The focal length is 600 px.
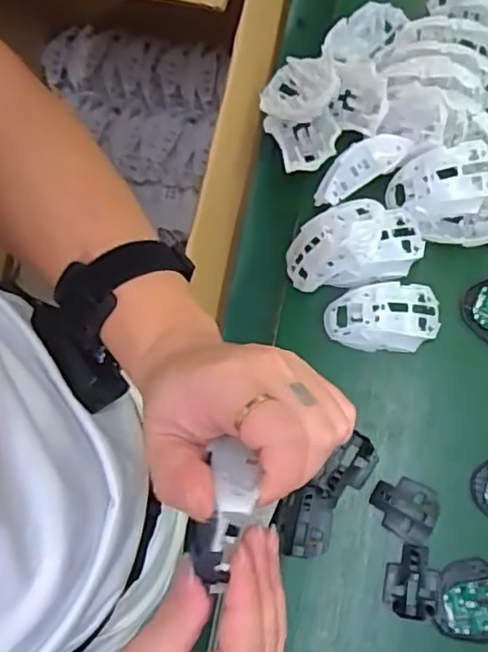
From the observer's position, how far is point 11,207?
1.245 feet

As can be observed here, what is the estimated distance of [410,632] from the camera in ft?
1.684

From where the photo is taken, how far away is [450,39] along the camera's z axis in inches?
25.06

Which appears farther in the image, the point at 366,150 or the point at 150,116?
the point at 150,116

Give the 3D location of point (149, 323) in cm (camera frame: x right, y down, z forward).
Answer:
(-4.9, 0.1, 33.5)

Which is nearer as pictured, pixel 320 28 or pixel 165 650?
pixel 165 650

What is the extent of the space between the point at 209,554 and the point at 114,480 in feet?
0.409

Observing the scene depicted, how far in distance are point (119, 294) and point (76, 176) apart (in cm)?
8.7

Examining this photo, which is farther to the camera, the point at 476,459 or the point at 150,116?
the point at 150,116

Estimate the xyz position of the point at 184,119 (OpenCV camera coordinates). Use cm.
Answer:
(-7.8, -28.9, 92.0)

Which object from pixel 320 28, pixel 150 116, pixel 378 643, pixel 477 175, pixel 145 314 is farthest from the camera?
pixel 150 116

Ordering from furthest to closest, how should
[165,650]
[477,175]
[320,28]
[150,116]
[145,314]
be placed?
[150,116] → [320,28] → [477,175] → [145,314] → [165,650]

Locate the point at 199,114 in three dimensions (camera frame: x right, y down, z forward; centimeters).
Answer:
(-5.7, -29.6, 91.9)

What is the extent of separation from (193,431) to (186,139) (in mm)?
695

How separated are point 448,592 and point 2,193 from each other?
0.476m

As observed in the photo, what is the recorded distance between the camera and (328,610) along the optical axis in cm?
53.3

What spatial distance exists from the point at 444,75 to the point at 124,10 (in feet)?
1.814

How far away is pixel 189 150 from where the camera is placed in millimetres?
891

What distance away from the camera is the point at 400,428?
22.93 inches

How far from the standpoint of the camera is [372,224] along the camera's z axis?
0.580 m

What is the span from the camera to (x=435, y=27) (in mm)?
641

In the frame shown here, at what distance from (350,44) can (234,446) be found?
56.0 cm

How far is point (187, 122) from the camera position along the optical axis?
91.6cm
